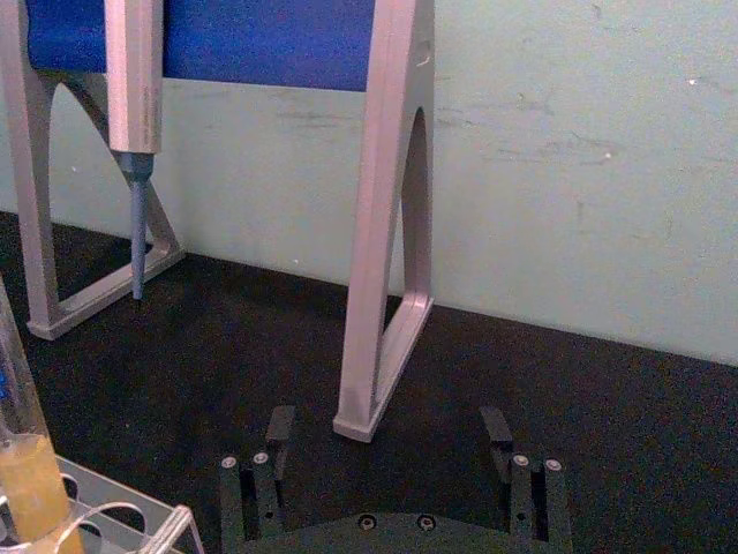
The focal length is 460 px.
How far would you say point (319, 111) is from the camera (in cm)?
38.7

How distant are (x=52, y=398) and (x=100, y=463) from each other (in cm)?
8.0

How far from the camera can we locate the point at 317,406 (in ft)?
1.034

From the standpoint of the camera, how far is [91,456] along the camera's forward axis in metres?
0.278

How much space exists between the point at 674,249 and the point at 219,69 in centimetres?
34.3

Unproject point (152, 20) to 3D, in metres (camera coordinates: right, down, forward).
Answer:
(-0.121, -0.146, 0.255)

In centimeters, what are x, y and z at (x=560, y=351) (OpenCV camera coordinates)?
(15.9, 6.0, 36.9)

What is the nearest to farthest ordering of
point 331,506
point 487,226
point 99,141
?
point 331,506 < point 487,226 < point 99,141

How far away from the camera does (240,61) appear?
259mm

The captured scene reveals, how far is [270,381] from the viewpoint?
13.22 inches

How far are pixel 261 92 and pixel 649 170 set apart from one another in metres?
0.317

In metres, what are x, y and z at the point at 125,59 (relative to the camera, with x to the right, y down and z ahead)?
(-0.134, -0.122, 0.251)

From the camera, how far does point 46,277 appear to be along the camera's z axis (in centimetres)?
35.7

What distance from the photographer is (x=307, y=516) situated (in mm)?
248

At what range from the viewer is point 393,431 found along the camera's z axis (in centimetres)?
29.8

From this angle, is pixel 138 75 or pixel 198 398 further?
pixel 198 398

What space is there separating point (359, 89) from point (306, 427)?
0.210 m

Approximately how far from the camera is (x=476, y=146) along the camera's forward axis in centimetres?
35.5

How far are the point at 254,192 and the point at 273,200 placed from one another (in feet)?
0.072

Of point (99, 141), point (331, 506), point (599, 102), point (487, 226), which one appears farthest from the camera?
point (99, 141)

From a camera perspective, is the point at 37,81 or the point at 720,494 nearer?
the point at 720,494

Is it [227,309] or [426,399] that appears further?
[227,309]

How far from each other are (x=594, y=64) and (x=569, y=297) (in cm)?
18.1
